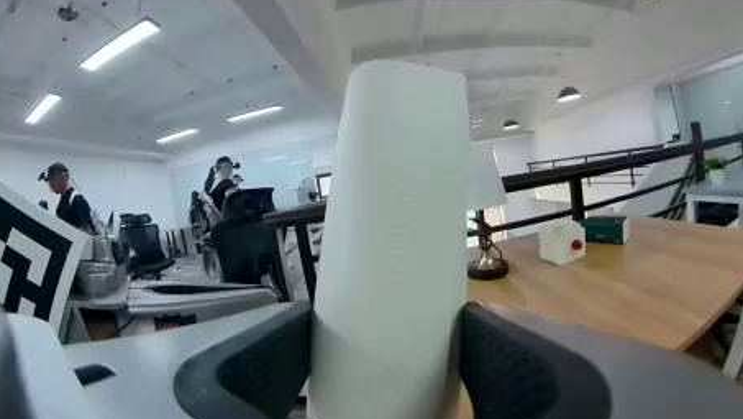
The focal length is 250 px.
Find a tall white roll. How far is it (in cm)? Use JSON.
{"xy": [394, 248], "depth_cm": 8.7}
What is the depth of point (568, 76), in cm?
477.4
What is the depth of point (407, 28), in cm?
393.2
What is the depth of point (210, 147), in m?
5.610
